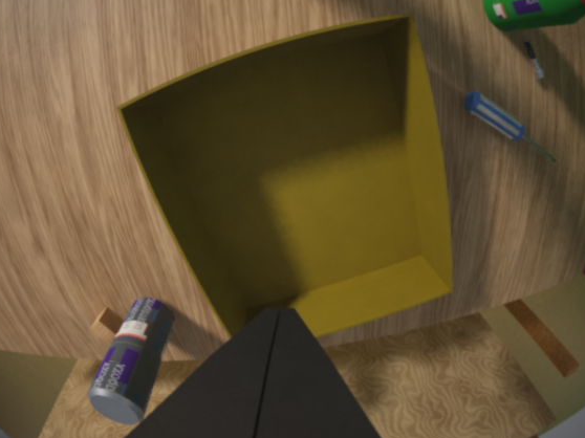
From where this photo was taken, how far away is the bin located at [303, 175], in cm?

about 25.7 centimeters

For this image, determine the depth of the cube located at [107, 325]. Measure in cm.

about 29.0 centimeters

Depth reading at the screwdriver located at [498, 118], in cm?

about 22.4 centimeters

